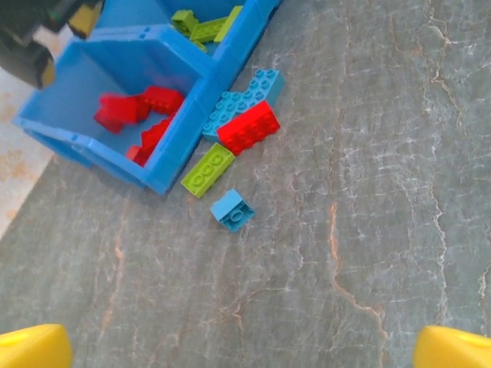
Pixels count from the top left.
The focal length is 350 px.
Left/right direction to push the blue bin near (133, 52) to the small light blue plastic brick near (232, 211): right.
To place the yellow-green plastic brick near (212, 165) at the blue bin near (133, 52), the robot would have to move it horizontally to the left in the image.
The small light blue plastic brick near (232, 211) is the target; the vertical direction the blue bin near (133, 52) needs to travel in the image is down.
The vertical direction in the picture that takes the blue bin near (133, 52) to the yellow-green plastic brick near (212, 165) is down.
